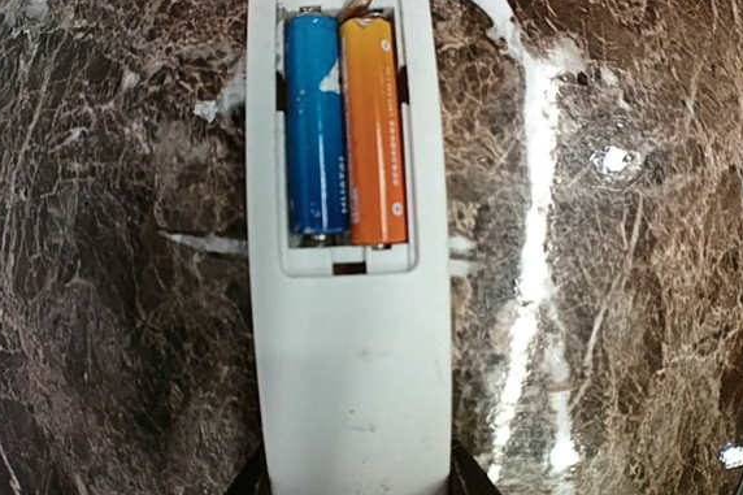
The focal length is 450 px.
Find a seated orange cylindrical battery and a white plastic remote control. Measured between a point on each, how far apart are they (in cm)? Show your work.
Seated orange cylindrical battery: pixel (374, 134), depth ≈ 7.6 cm
White plastic remote control: pixel (350, 369), depth ≈ 7.4 cm
Offset in the image plane ≈ 4.1 cm
Depth offset = 7.6 - 7.4 = 0.2 cm
Distance = √(offset in the image plane² + depth offset²) = √(4.1² + 0.2²) = 4.1 cm
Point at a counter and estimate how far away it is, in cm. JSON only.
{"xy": [624, 303], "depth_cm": 9.3}
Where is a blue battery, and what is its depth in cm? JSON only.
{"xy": [314, 121], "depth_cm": 7.6}
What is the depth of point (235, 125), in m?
0.099
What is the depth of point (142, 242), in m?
0.100
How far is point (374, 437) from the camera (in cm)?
7.4
